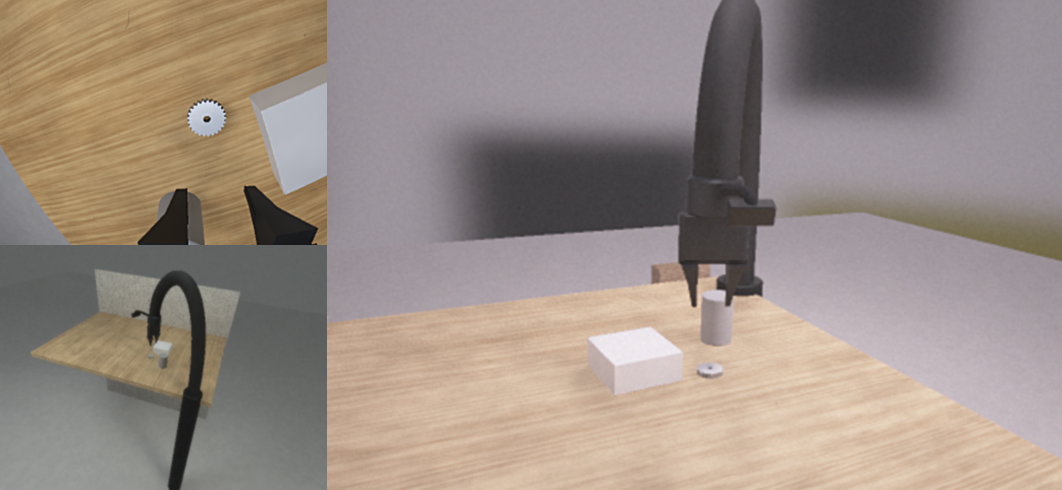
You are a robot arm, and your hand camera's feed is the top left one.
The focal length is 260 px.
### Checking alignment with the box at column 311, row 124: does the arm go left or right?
right

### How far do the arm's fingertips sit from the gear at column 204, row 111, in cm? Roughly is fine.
8 centimetres.

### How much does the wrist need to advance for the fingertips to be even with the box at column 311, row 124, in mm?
Approximately 46 millimetres.

